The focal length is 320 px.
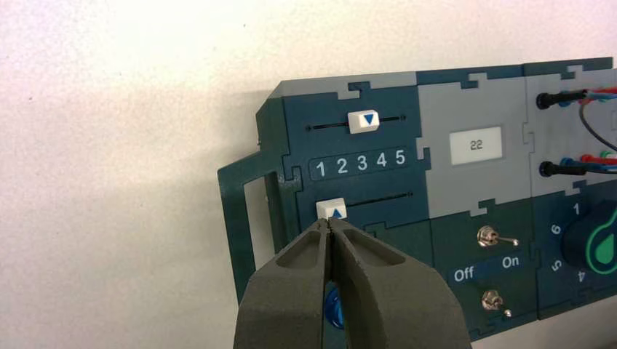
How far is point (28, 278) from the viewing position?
0.831 ft

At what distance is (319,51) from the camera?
30.0 centimetres

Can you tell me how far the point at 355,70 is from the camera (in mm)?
310

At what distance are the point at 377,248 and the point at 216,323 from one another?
0.25m

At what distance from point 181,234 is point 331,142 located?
164 mm

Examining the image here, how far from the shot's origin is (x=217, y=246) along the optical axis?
0.952 feet

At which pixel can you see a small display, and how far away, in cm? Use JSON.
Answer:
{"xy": [476, 146], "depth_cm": 24.3}

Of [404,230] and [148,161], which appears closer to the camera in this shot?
[404,230]

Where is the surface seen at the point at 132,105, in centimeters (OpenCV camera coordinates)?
(-14.7, -5.9, 26.5)

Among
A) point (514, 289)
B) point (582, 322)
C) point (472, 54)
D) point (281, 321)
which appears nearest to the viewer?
point (281, 321)

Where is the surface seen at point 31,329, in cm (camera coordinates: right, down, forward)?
(-22.5, 12.6, 25.6)

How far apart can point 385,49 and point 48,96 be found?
30.1 cm

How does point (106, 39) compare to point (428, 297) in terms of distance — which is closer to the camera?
point (428, 297)

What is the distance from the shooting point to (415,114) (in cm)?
22.7

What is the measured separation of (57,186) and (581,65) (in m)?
0.45

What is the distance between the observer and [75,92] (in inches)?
9.98

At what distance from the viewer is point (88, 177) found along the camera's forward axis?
0.853 ft

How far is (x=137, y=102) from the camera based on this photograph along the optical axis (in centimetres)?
26.5
